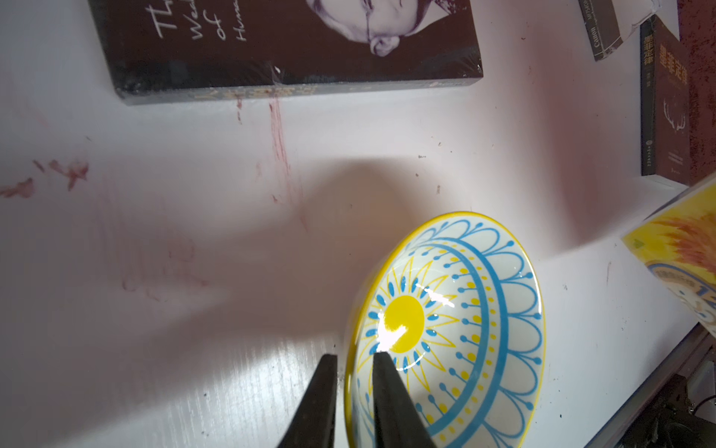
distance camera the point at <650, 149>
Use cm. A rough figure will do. 34
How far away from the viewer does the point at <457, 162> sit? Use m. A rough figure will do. 0.19
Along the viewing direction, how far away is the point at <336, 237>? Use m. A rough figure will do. 0.14
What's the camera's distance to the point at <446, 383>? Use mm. 149
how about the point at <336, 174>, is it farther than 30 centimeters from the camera no
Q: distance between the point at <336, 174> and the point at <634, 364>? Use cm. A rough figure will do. 46
